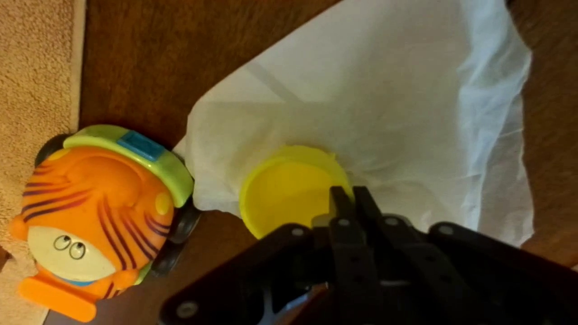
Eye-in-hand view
At what distance from the camera does the point at x=306, y=14 appear? Give it in metres. Answer: Somewhere near 0.151 m.
For this image, determine the depth of the point at x=292, y=43. Give it in metres. Answer: Maybe 0.156 m.
How far back from the lens is the point at x=207, y=234? Give it in metres. Answer: It's 0.247 m away.
What's the distance from my viewpoint to the point at x=108, y=193? Give it in metres. Answer: It's about 0.173 m away.
Compute the depth of the point at x=56, y=128 in camera coordinates. Give it in metres. Answer: 0.212 m from the camera.
camera distance: the point at x=476, y=18 less than the point at x=529, y=132? Answer: yep
